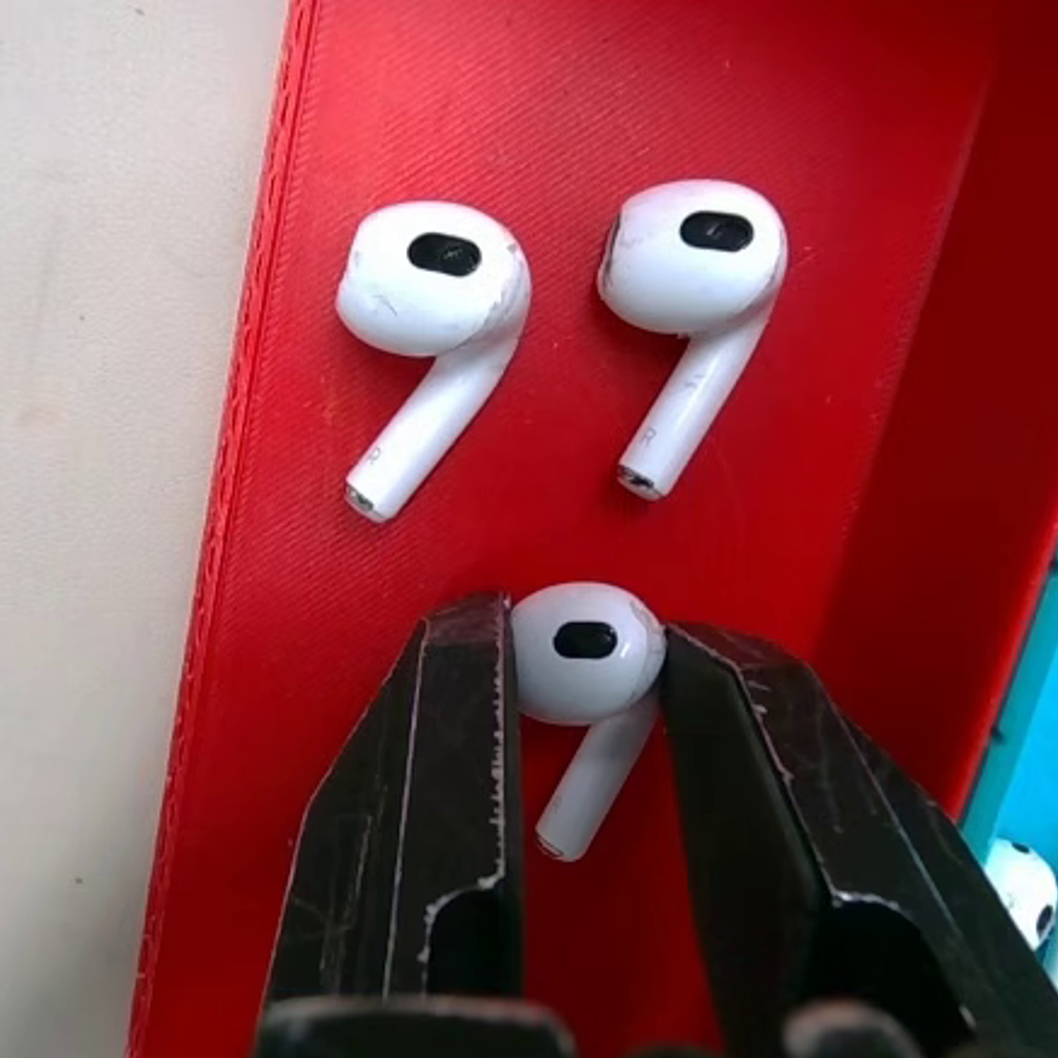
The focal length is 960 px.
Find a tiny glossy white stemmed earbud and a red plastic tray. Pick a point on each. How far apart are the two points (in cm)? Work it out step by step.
Tiny glossy white stemmed earbud: pixel (1020, 872), depth ~ 11.4 cm
Red plastic tray: pixel (972, 163), depth ~ 9.9 cm
Gap in the image plane ~ 8.0 cm
Depth gap = 11.4 - 9.9 = 1.5 cm
Distance = sqrt(gap in the image plane**2 + depth gap**2) = sqrt(8.0**2 + 1.5**2) = 8.1 cm
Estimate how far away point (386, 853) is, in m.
0.063
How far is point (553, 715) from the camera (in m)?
0.094
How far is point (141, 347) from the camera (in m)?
0.096
